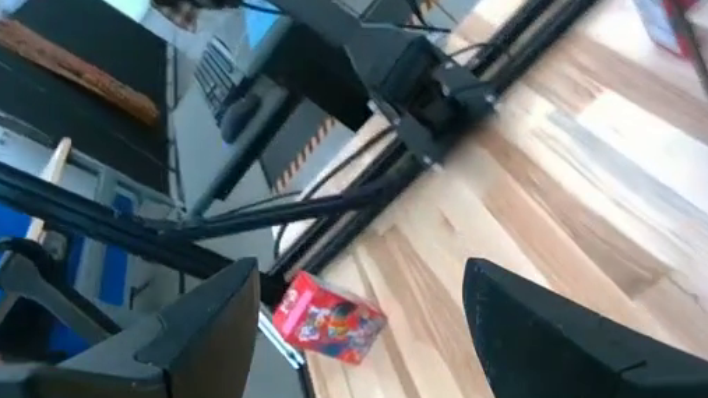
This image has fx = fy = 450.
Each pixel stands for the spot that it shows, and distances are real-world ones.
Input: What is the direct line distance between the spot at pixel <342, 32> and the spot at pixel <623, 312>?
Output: Approx. 40.7 centimetres.
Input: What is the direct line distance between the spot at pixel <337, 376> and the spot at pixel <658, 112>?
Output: Approx. 46.3 centimetres.
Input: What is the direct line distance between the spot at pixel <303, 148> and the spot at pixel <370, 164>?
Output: Approx. 236.7 centimetres.
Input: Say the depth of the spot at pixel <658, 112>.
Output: Approx. 44.6 centimetres.
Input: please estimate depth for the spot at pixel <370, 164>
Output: Approx. 69.5 centimetres.
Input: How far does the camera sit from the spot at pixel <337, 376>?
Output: Approx. 58.3 centimetres.
